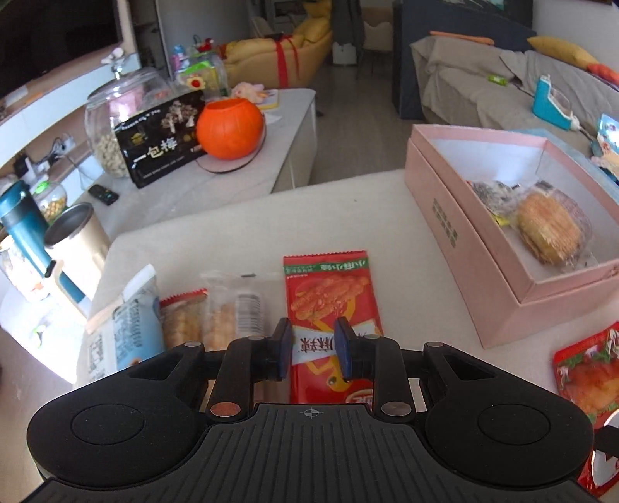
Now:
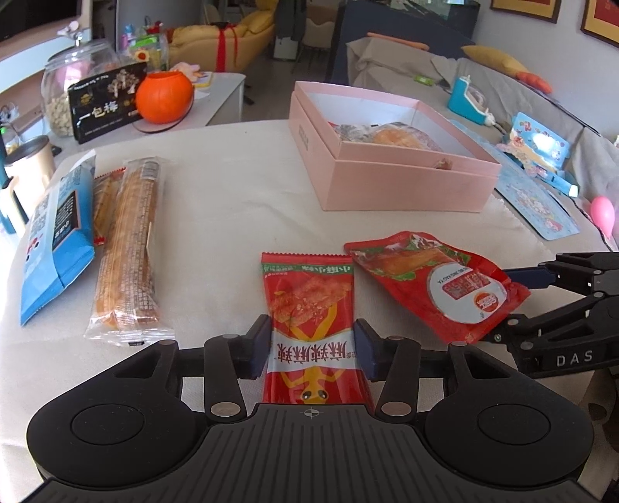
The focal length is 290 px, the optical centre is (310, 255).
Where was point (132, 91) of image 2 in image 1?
[191, 124]
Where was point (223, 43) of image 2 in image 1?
[282, 56]
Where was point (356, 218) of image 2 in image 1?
[519, 352]
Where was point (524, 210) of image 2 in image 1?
out of view
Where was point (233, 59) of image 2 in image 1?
[295, 71]
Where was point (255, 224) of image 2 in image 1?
hidden
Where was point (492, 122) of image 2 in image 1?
[578, 126]
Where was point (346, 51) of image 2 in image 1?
[411, 53]
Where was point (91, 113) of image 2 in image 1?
[147, 154]
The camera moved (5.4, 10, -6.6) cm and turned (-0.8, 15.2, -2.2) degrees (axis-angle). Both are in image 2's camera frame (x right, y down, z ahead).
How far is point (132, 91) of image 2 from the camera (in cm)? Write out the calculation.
Same point in image 1: (191, 124)
Lens distortion: too large to triangulate
Depth by eye ≈ 56.5 cm
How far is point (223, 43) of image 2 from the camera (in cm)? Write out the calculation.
Same point in image 1: (282, 56)
Lens distortion: too large to triangulate
Depth by eye ≈ 136.4 cm
